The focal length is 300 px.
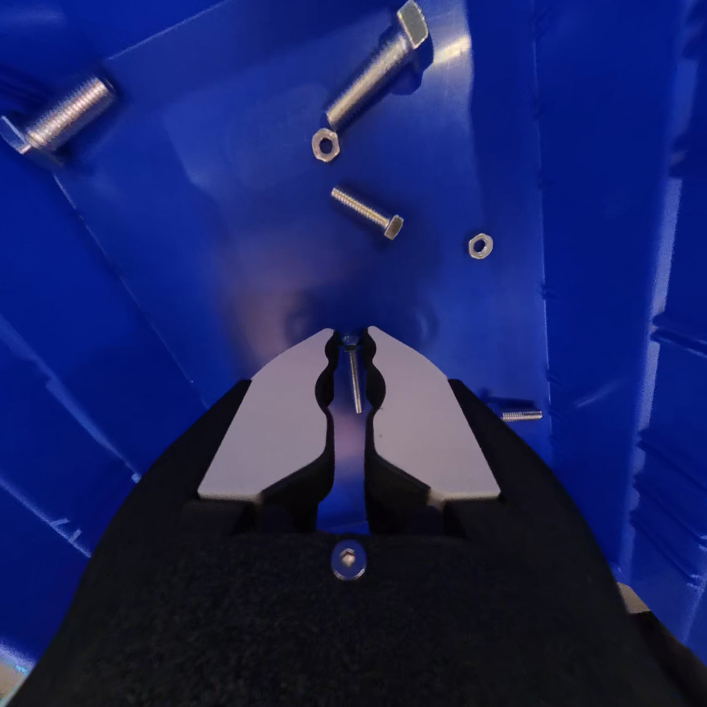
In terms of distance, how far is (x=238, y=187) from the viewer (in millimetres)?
119

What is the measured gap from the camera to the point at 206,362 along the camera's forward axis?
6.07 inches

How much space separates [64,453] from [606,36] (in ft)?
0.666

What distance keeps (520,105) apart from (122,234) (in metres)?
0.165

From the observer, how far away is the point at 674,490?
10.4 centimetres

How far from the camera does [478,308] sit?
141 mm

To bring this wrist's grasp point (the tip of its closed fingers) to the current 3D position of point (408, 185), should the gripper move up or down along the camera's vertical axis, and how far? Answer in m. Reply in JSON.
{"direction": "up", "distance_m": 0.058}

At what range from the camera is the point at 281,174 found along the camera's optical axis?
0.117 meters

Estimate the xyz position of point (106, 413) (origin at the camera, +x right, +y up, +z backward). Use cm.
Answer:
(-9.7, -2.4, -11.6)

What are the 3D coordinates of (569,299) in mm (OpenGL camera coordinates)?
(89, 22, -122)

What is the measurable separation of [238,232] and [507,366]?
0.475ft

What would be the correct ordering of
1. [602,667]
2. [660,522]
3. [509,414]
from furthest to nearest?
[509,414]
[660,522]
[602,667]

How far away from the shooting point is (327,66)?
0.338 feet

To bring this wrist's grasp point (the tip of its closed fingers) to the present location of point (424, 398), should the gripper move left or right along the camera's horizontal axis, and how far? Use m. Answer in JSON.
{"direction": "right", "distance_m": 0.022}

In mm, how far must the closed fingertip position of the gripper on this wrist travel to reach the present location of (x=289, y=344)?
32

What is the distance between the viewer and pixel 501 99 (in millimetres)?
106

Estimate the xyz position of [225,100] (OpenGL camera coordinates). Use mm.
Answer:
(-46, 91, -107)

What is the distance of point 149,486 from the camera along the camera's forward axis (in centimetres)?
6.4

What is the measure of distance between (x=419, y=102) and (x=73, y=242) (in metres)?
0.145

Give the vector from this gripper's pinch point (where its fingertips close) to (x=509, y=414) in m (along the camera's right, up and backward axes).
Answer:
(0.083, -0.042, -0.013)

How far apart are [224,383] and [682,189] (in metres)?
0.182

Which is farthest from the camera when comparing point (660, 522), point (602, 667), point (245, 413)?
point (660, 522)

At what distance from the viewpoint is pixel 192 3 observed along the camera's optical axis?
0.306ft

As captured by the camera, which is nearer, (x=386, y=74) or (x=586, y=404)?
(x=386, y=74)

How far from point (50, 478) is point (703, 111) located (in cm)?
20.0

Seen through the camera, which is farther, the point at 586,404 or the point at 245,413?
the point at 586,404

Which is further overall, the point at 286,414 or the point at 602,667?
the point at 286,414
